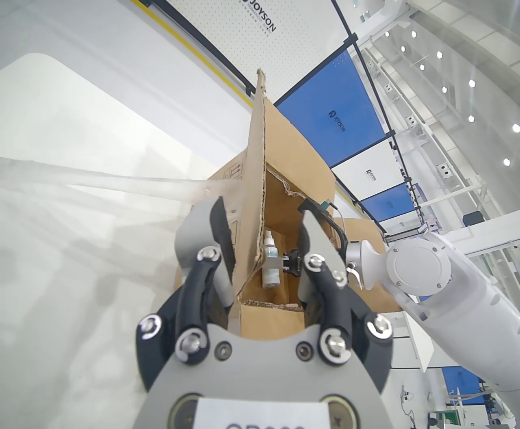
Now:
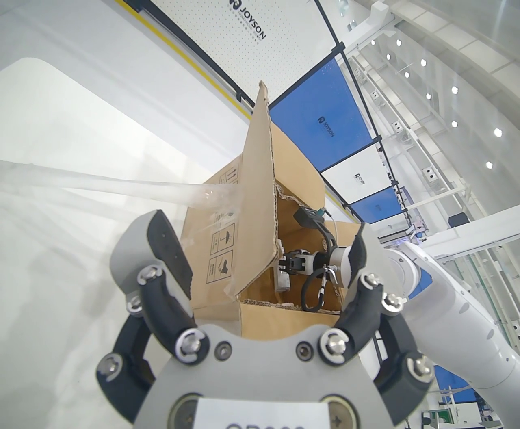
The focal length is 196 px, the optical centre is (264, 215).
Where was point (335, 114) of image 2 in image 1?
[347, 108]
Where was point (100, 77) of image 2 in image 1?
[110, 73]
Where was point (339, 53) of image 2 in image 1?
[352, 45]
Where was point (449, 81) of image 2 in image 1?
[466, 74]
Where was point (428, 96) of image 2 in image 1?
[444, 89]
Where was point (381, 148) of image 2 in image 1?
[394, 144]
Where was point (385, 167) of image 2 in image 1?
[398, 163]
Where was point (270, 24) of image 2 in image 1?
[281, 16]
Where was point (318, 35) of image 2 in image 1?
[330, 26]
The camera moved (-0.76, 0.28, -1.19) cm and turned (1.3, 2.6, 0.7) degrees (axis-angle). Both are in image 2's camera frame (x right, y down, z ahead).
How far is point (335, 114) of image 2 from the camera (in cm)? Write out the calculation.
Match in image 1: (347, 108)
Lens distortion: small
With the camera's turn undone = (347, 108) rotated by (-1.3, -2.6, -0.7) degrees = (335, 115)
Parallax in y = 115 - 114 = 1 px, too small to triangulate
Depth by eye: about 241.7 cm
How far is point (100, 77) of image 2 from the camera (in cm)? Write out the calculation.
Match in image 1: (110, 73)
Lens distortion: too large to triangulate
Depth by eye: about 102.6 cm
